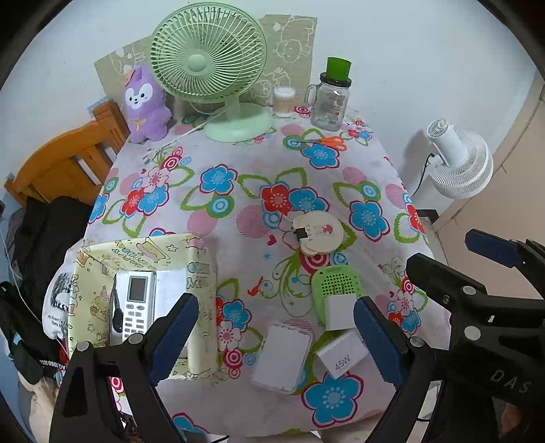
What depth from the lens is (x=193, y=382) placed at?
8.61 inches

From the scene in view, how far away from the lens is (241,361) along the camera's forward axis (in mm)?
237

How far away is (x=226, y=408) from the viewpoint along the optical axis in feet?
0.668

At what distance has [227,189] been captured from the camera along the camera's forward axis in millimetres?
364

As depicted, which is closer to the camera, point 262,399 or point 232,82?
point 262,399

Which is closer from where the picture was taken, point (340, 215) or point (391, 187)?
point (340, 215)

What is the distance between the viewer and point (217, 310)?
10.66 inches

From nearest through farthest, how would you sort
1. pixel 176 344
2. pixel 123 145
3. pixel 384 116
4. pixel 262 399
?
1. pixel 176 344
2. pixel 262 399
3. pixel 123 145
4. pixel 384 116

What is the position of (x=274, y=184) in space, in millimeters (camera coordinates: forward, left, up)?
(370, -1, 97)

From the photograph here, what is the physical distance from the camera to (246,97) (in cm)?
48.6

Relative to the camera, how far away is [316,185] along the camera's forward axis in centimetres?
37.1

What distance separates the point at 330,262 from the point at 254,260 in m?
0.114

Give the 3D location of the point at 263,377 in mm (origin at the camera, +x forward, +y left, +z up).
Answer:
(204, 13, -162)

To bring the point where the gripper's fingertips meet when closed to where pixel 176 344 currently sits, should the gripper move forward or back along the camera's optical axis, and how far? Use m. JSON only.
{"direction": "back", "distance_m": 0.047}

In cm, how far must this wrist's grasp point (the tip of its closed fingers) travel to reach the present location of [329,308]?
14.1

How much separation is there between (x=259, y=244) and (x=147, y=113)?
1.418ft

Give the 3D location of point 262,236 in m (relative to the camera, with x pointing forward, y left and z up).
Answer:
(0.321, 0.018, 0.003)

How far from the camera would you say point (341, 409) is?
20.2 centimetres

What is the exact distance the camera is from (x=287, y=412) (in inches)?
8.00

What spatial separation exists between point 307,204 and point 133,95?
19.64 inches

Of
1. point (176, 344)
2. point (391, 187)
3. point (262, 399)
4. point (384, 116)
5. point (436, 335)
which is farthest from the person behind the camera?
point (384, 116)

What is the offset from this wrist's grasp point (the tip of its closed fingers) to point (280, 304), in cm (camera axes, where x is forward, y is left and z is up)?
(14.4, -0.8, -5.5)

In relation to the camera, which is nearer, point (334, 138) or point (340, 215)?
point (340, 215)

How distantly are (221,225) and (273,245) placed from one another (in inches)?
3.57

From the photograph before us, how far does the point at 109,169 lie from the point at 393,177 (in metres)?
0.887

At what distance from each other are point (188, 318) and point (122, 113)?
26.47 inches

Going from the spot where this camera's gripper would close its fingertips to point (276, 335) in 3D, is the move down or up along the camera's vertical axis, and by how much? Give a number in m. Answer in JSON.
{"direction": "down", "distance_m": 0.080}
